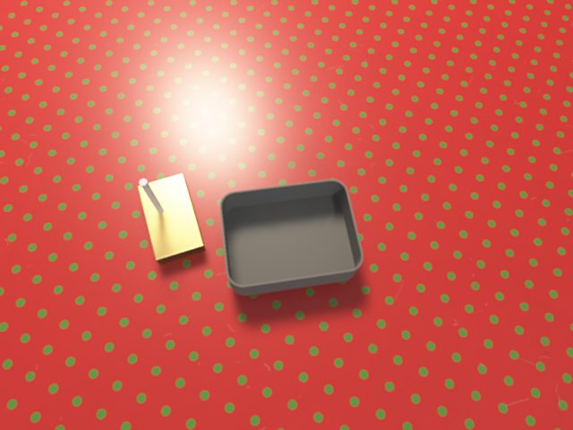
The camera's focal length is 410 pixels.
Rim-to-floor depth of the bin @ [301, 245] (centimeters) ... 3
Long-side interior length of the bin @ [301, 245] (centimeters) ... 12
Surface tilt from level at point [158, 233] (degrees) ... 0
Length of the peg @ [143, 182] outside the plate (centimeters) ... 6
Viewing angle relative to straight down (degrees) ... 23
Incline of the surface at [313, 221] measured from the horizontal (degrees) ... 0
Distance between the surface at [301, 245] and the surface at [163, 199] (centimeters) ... 14
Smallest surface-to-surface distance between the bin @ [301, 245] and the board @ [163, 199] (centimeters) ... 2
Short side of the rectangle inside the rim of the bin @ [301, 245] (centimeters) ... 9
